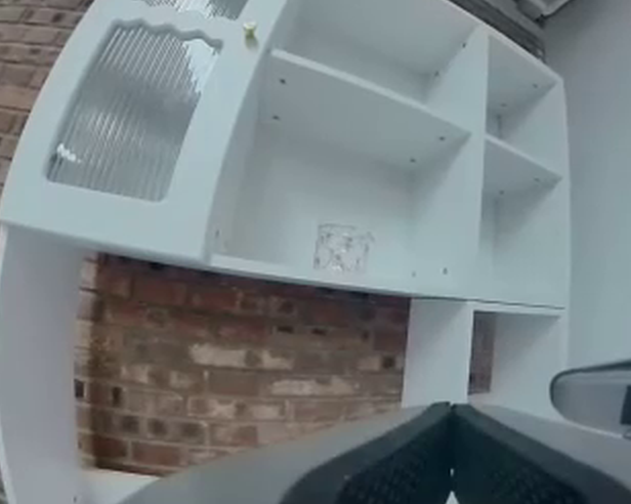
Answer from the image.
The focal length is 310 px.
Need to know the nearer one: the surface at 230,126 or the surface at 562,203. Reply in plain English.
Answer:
In the comparison between the surface at 230,126 and the surface at 562,203, the closer to the camera is the surface at 230,126.
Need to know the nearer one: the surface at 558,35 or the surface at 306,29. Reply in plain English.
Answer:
In the comparison between the surface at 558,35 and the surface at 306,29, the closer to the camera is the surface at 306,29.
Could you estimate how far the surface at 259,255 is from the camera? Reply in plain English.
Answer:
The camera is separated from the surface at 259,255 by 672mm.
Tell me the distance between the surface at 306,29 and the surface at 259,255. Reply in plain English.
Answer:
Measured point to point, the surface at 306,29 and the surface at 259,255 are 575mm apart.
